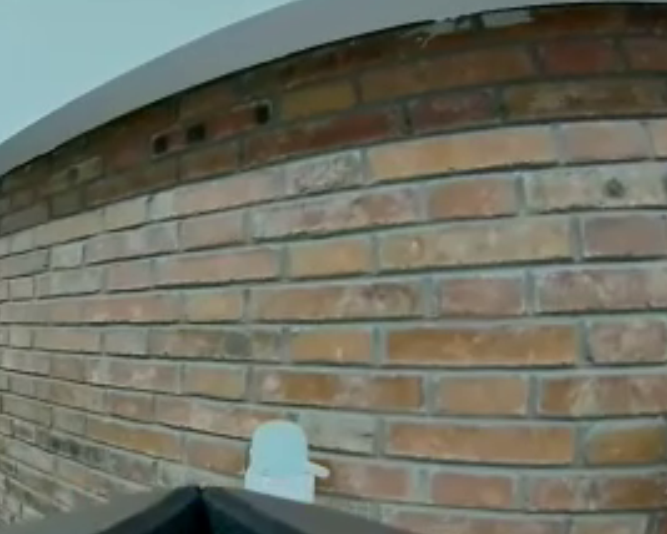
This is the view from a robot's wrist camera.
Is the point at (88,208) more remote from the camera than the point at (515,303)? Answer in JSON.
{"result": true}
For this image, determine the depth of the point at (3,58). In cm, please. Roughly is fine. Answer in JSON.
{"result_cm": 53}
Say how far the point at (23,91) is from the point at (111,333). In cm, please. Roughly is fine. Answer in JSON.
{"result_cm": 49}
